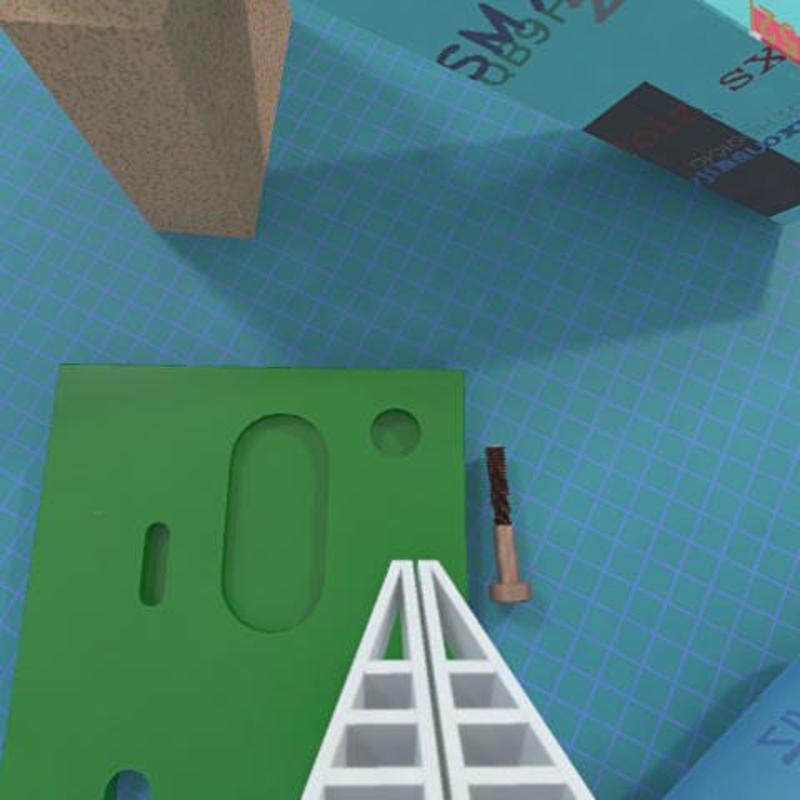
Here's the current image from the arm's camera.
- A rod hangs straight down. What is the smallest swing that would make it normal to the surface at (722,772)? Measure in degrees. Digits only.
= 87
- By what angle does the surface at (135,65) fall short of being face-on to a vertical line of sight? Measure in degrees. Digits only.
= 90
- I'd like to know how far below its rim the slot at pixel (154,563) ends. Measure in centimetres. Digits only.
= 0.5
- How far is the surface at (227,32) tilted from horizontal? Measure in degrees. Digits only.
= 90
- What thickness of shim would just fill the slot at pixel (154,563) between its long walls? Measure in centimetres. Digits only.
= 0.7
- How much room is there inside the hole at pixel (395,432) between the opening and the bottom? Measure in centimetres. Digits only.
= 0.5
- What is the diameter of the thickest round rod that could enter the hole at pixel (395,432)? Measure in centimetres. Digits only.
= 1.4
